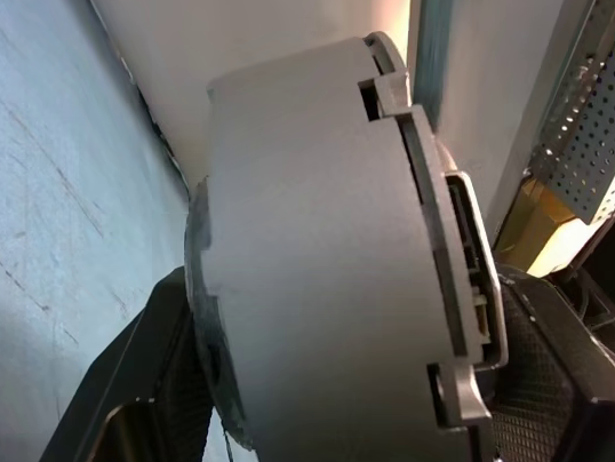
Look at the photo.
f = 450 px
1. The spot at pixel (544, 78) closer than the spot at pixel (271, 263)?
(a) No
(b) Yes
a
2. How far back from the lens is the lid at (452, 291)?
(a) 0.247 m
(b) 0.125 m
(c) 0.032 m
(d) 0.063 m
d
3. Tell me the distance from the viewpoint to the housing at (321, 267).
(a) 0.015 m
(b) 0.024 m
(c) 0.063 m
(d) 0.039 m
c
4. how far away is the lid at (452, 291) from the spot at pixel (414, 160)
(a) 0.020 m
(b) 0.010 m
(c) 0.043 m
a
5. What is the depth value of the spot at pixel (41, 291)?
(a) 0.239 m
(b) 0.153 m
b
